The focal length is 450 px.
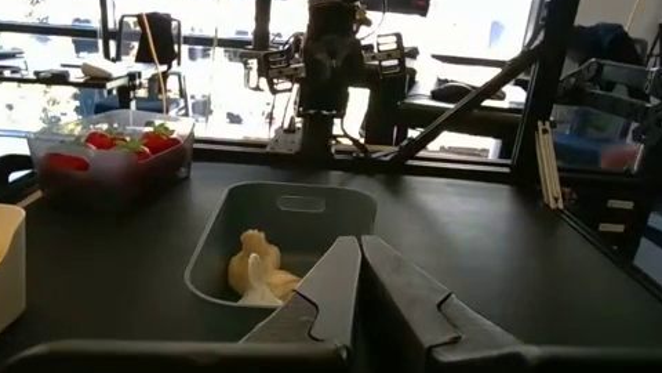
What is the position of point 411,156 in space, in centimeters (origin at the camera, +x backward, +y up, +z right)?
(-75.7, 5.0, 13.5)

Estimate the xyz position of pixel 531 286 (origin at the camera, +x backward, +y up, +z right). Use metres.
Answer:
(-0.464, -0.102, 0.205)

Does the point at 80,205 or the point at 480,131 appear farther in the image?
the point at 480,131

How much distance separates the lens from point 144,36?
2767 mm

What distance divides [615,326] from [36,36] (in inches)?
146.54

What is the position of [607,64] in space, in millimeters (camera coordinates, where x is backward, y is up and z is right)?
(-850, 231, 523)

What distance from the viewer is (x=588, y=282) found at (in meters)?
0.48

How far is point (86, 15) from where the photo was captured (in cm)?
305.0

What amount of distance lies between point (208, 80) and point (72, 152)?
2.85 m

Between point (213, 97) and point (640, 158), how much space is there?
2.89m

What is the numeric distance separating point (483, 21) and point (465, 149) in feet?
8.75

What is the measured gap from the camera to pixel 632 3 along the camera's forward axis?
2.83m

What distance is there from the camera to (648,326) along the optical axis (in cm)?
41.7

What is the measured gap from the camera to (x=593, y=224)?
783 millimetres

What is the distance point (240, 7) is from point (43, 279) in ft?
9.98

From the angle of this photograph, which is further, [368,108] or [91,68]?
[91,68]

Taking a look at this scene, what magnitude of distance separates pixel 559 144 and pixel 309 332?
8.434 ft

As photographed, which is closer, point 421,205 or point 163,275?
point 163,275

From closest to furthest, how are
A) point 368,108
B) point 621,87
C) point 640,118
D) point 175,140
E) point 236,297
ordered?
point 236,297
point 175,140
point 640,118
point 621,87
point 368,108

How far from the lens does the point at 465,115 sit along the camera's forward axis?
0.73m

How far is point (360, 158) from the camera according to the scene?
2.460 ft

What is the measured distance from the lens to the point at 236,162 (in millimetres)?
742

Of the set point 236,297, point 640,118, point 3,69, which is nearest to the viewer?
point 236,297
